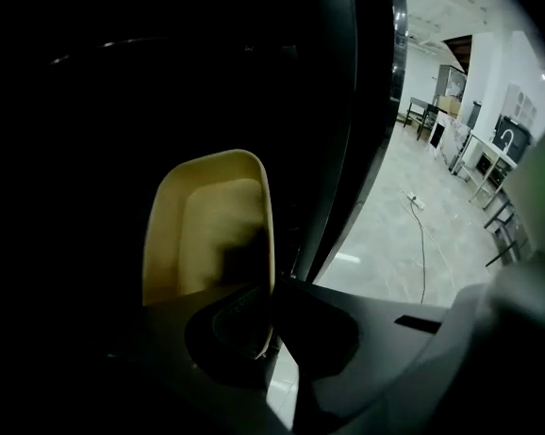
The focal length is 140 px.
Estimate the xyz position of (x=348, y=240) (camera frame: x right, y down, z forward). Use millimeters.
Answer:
(527, 165, 926)

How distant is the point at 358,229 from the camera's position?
3.193 ft

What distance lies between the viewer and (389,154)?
165.3 cm

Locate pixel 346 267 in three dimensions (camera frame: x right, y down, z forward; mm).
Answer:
(459, 317, 813)

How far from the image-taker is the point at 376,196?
1.161m

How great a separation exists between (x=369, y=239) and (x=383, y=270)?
0.777 feet

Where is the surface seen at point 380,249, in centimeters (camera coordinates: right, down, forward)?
(74.7, 23.4, 85.1)

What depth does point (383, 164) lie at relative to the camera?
4.895 ft

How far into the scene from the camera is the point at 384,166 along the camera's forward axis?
1463 mm

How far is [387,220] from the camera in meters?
0.986

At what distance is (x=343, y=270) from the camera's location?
80.2 centimetres

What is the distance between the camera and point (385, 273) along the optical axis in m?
0.748

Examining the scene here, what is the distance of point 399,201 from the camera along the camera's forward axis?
110.1 cm
